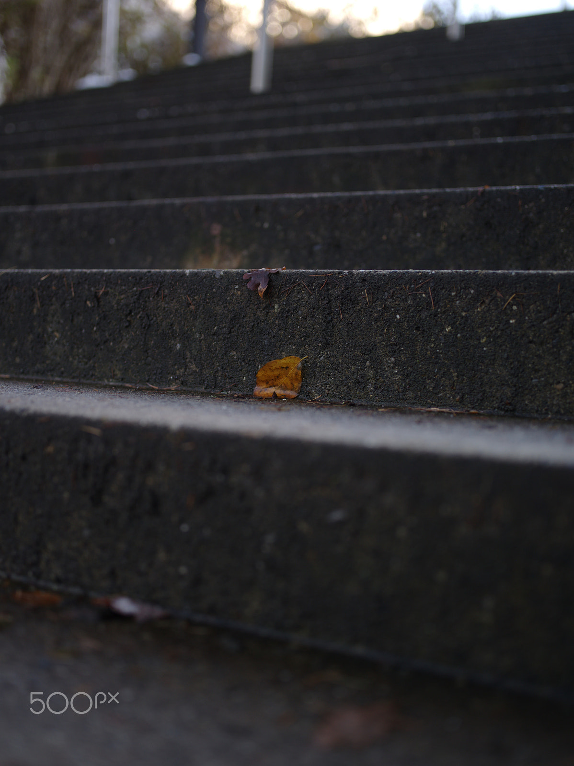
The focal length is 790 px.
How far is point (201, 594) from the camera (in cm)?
61.0
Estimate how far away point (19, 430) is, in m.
0.664
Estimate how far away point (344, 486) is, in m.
0.559
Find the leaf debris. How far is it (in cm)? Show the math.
Position in the image: (357, 726)
Edges: (313, 737), (397, 715)
Apparent size = sqrt((397 - 313)**2 + (737 - 715)**2) = 87 px
Real size ~ 5.4 cm
Distance = focal length * real size / apparent size = 790 * 5.4 / 87 = 49.0 cm
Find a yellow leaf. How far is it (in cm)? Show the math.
Position in the image: (280, 377)
Edges: (254, 394), (305, 358)
Apparent size = sqrt((305 - 254)**2 + (394 - 358)**2) = 62 px
Real size ~ 6.6 cm
Distance = focal length * real size / apparent size = 790 * 6.6 / 62 = 84.1 cm
